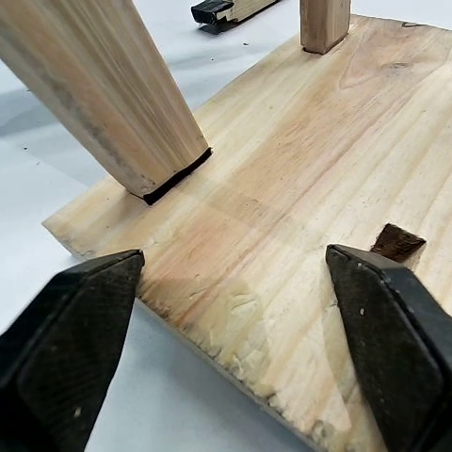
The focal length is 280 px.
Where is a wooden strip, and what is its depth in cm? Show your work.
Position in the image: (87, 56)
Opposite edges: (46, 106), (139, 18)
Apparent size = sqrt((139 - 46)^2 + (106 - 18)^2) = 128 px
True size ≈ 4.5 cm
Distance = focal length * true size / apparent size = 280 * 4.5 / 128 = 9.8 cm
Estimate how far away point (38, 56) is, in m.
0.084
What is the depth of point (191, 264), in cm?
10.8
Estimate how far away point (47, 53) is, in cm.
8.5
